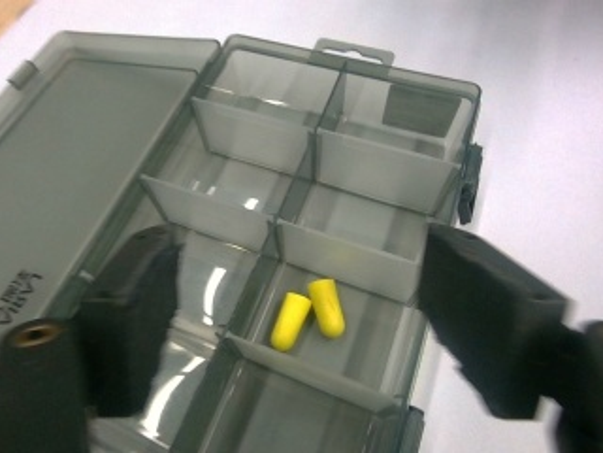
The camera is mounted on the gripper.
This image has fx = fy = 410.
**Question:** is the spot at pixel [434, 352] behind the spot at pixel [530, 325] depth-wise
**Answer:** Yes.

**Question:** What is the direct line distance between the earplugs near [291, 321] and the spot at pixel [530, 325]?
**Answer:** 11.7 cm.

**Question:** Distance of the earplugs near [291, 321] from the lens?
**Answer:** 17.5 cm.

**Question:** What depth does the camera see the spot at pixel [334, 165] at?
**Answer:** 20.0 cm.

**Question:** Who is nearer to the camera, the spot at pixel [475, 265] or the spot at pixel [213, 233]?
**Answer:** The spot at pixel [475, 265].

**Question:** Distance, the spot at pixel [213, 233] to the spot at pixel [434, 352]?
**Answer:** 11.4 cm.

**Question:** If I'm looking through this camera, how far away is the spot at pixel [477, 308]?
**Answer:** 8.0 cm.

**Question:** How far apart, point to point, are the spot at pixel [477, 308] and the spot at pixel [334, 165]?
**Answer:** 13.0 cm.

